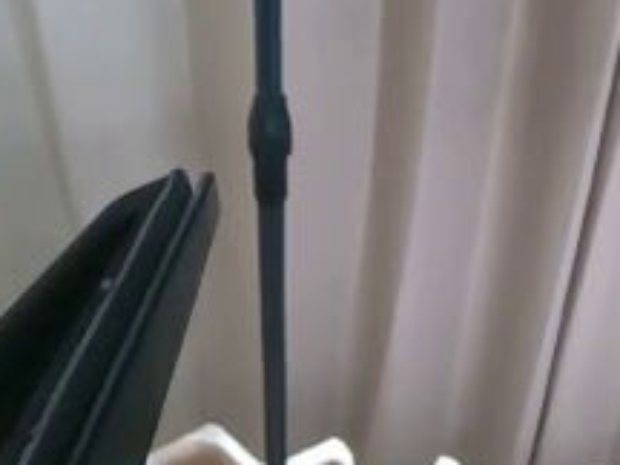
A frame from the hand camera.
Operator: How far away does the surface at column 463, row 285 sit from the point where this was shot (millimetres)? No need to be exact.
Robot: 1189 mm.
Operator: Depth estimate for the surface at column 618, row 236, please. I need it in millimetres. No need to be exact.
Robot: 1060 mm.
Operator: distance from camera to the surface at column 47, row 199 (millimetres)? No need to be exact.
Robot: 1239 mm.
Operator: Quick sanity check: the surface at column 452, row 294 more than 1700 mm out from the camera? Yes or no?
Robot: No.
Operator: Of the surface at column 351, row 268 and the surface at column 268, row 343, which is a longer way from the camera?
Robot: The surface at column 351, row 268.
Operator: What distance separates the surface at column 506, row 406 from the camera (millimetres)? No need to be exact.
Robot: 1278 mm.
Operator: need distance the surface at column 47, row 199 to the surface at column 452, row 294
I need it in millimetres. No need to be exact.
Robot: 511 mm.
